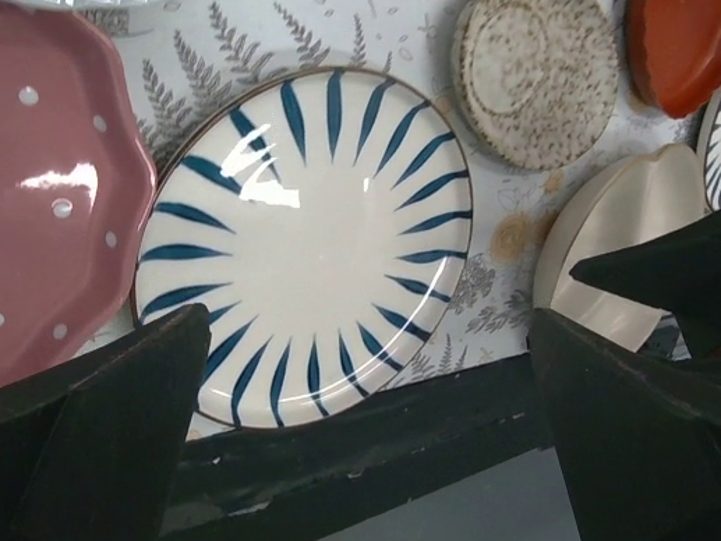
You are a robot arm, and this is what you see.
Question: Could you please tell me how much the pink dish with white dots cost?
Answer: I'm sorry, but the photo doesn't show what the pink dish cost.

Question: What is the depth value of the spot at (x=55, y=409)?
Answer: 3.2 in

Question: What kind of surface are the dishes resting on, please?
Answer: A pale surface with a grey fern-like print.

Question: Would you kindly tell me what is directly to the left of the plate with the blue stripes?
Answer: A pink dish with white dots is next to it on the left.

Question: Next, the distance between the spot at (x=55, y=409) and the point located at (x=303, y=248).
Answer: 8.4 in

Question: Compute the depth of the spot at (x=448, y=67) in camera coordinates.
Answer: 12.0 in

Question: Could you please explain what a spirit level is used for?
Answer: A spirit level is used to check whether a surface is perfectly horizontal or vertical.

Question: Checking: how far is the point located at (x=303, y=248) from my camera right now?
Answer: 11.5 in

